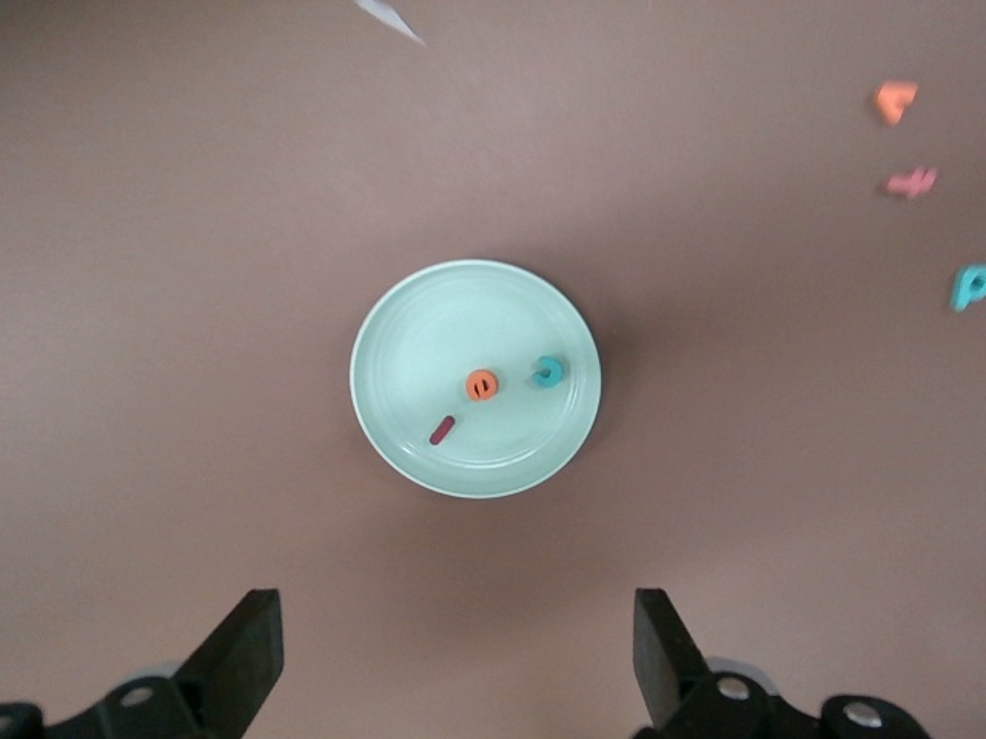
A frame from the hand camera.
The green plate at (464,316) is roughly 0.198 m across.
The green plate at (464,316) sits 0.475 m from the camera.
